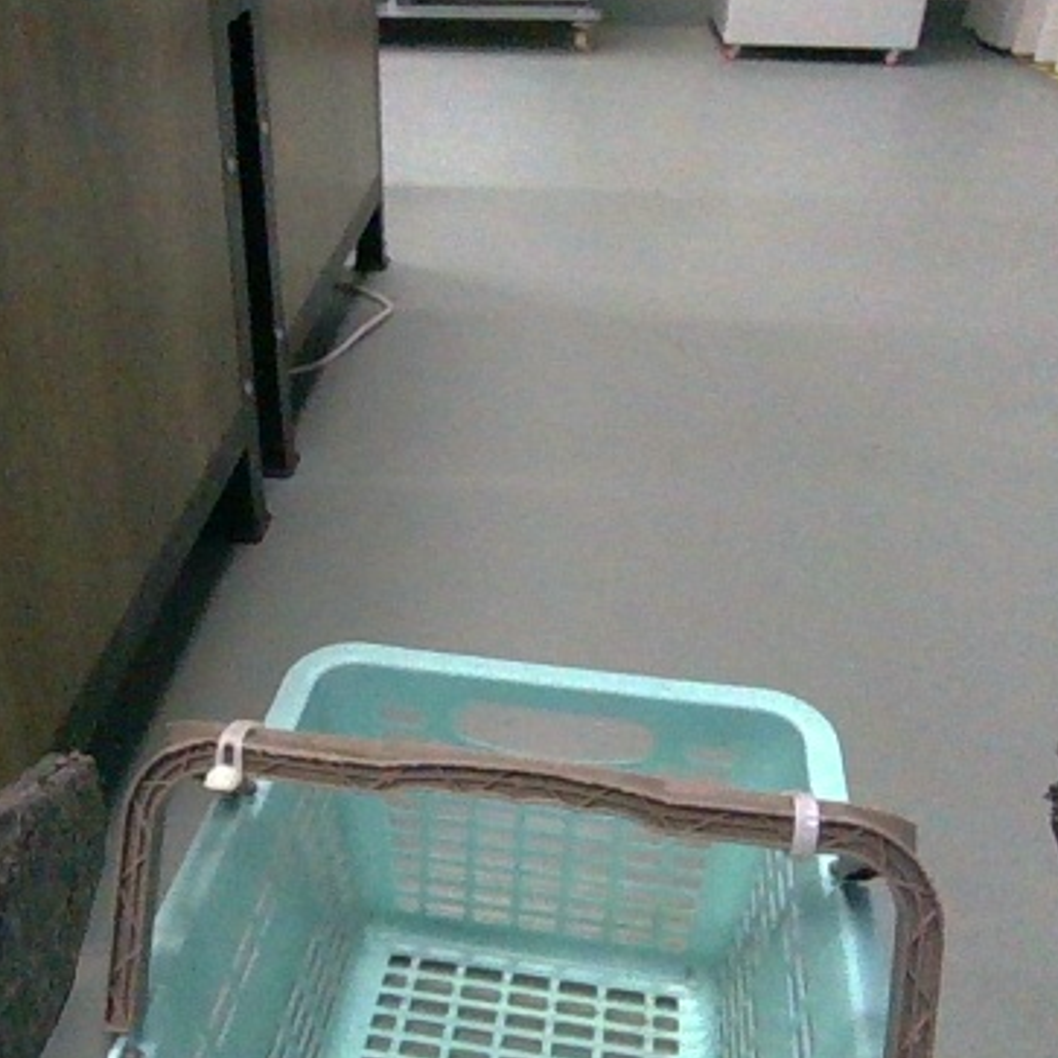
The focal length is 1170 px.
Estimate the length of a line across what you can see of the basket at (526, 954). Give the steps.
Real size ≈ 27.5 cm
Edge pixels: (118, 935), (939, 935)
Size in pixels = 939 - 118 = 821 px
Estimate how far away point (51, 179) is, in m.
0.639
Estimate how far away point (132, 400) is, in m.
0.777
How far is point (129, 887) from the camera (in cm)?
40.8
